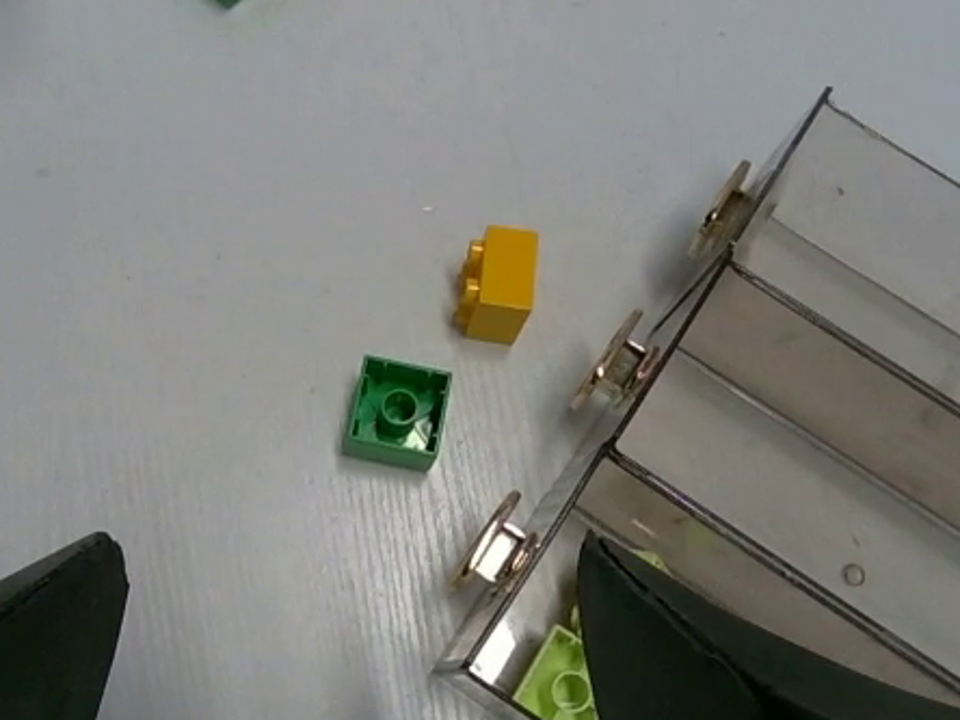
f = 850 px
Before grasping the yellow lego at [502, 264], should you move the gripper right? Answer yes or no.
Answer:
yes
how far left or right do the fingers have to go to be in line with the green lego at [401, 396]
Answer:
right by 1.1 cm
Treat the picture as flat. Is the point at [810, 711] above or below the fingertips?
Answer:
below
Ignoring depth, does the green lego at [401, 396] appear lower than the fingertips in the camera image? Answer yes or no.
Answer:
no
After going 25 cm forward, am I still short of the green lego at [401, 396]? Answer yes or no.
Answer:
no
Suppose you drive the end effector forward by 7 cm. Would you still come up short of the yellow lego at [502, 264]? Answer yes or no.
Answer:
yes
